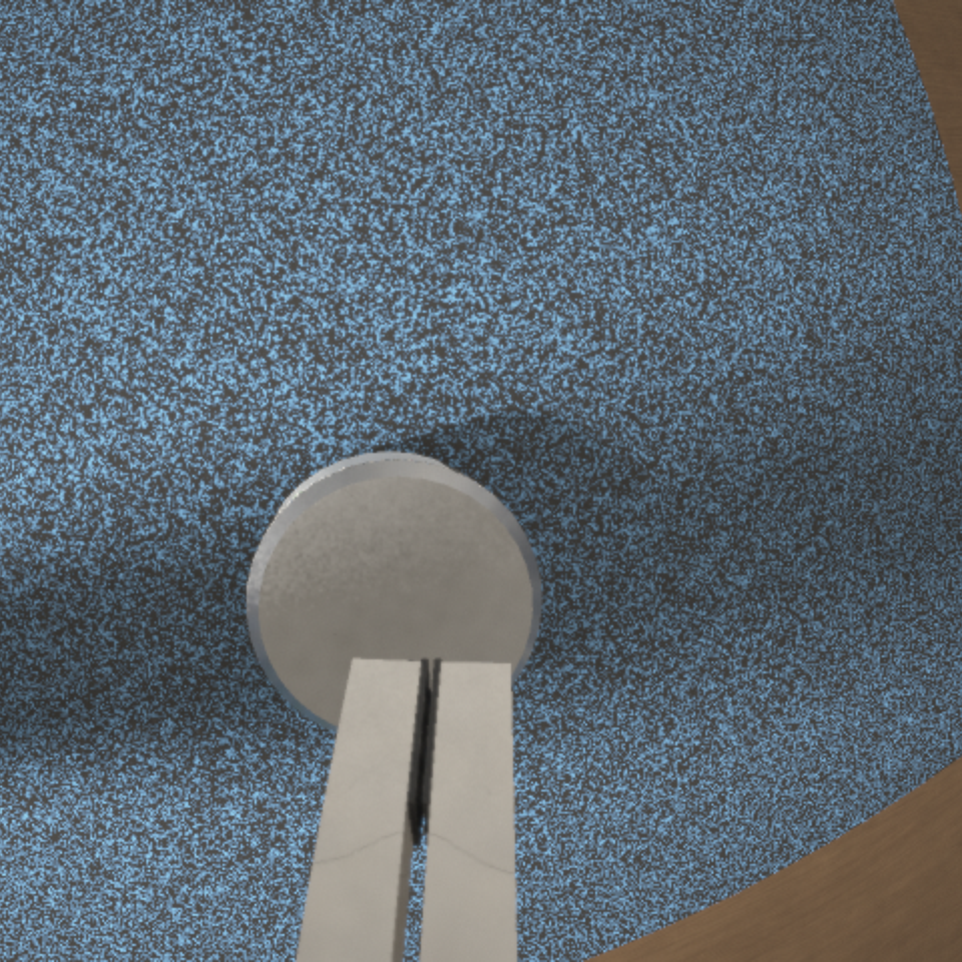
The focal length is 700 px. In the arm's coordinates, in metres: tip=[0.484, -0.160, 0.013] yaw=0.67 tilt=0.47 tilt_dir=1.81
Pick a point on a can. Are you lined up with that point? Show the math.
Can: pixel (387, 578)
Spot straight below the gripper: (406, 604)
Gap right in the picture ~ -0.005 m
Gap up in the picture ~ 0.008 m
Picture right, in the arm's axes = (cos(yaw), sin(yaw)) = (cos(0.67), sin(0.67)) = (0.784, 0.621)
Picture up, in the arm's axes = (-sin(yaw), cos(yaw)) = (-0.621, 0.784)
Move = gap right * picture right + gap up * picture up = -0.005 * (0.784, 0.621) + 0.008 * (-0.621, 0.784) = (-0.009, 0.003) m
Goal = tip + move = (0.484, -0.160) + (-0.009, 0.003) = (0.475, -0.157) m
Distance to move = sqrt((-0.009)**2 + 0.003**2) = 0.009 m
Lined up (within 0.02 m)? 0.009 < 0.02, so yes
